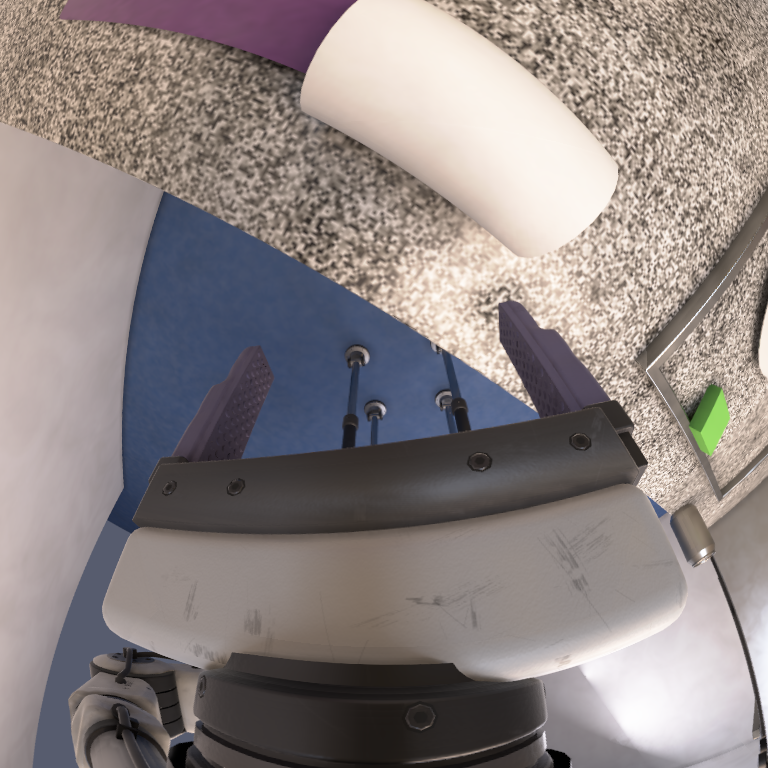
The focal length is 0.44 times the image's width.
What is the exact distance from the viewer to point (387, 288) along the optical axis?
0.709 feet

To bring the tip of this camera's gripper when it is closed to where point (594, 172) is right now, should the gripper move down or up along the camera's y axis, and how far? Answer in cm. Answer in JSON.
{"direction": "up", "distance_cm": 6.9}

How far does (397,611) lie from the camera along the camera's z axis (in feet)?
0.13

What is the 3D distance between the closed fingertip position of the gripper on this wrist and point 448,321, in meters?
0.10

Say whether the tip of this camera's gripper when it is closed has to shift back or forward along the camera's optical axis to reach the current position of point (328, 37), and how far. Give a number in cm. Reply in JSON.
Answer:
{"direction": "back", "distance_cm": 7.8}

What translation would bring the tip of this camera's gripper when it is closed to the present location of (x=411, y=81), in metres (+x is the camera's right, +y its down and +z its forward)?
(0.012, -0.089, -0.066)

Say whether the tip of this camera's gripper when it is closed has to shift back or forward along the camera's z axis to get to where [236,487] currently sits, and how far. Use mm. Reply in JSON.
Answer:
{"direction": "back", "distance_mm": 87}

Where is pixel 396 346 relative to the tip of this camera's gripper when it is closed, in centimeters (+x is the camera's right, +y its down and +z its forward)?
(5.1, -12.5, 113.6)

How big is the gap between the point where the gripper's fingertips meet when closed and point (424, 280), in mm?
83

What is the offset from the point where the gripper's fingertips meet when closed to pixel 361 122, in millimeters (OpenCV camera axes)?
(-7, -86, -44)

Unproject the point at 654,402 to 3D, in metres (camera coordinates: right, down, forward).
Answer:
(0.288, 0.020, 0.276)

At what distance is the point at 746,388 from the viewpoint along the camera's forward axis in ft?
0.87

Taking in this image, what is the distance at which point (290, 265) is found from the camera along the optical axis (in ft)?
3.58

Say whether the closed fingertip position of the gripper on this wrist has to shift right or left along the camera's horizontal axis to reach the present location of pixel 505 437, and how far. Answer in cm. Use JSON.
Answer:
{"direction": "right", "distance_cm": 2.6}

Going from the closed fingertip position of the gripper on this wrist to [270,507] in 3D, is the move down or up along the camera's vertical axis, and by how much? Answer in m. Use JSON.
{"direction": "down", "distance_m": 0.044}

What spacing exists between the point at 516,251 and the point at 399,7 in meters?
0.13

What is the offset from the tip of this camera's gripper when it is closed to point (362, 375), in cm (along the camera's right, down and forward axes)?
(-8.5, -1.5, 121.8)

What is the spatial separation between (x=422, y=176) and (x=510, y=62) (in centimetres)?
6.8

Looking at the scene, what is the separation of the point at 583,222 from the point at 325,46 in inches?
4.93

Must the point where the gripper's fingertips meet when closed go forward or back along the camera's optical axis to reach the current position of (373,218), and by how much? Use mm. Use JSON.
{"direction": "forward", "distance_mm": 37}
